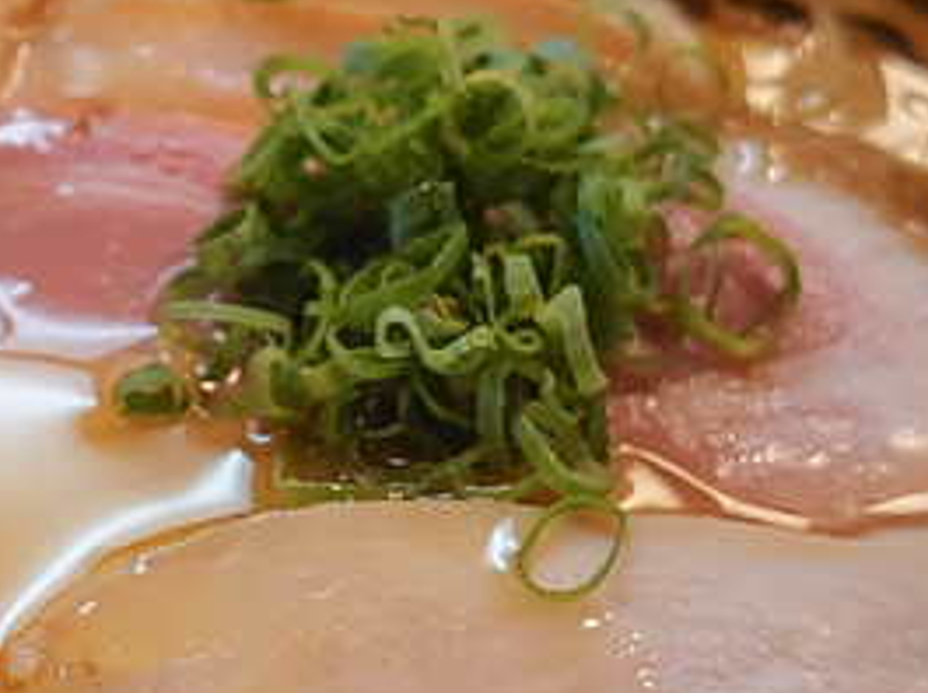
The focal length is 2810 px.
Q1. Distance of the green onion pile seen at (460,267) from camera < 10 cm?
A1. no

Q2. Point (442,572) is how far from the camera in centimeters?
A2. 25.7 cm

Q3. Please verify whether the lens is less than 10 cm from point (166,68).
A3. no

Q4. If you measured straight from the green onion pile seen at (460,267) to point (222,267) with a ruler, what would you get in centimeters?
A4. 2.6 cm

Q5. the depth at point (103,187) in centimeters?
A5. 29.7 cm

